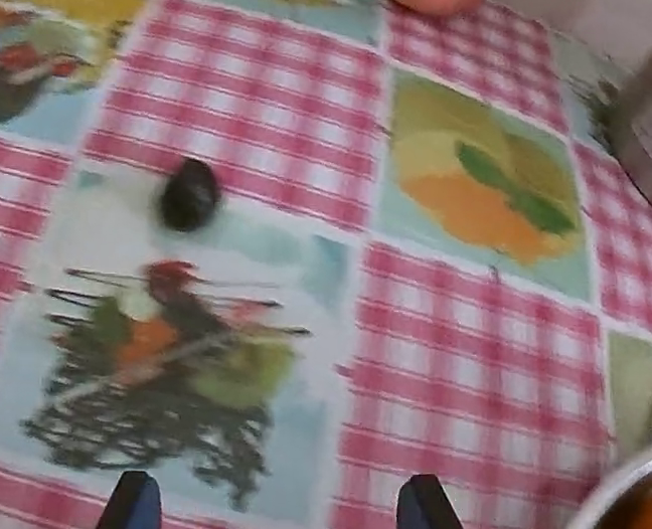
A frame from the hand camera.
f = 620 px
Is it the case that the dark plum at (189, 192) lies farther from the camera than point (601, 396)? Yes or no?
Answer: no
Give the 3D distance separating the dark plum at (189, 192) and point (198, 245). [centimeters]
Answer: roughly 2.3 cm
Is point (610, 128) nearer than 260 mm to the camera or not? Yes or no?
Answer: no
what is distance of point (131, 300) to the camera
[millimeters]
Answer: roughly 212 mm
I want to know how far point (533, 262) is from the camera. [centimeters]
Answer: roughly 28.0 cm
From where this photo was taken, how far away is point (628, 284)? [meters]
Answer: roughly 0.296 m
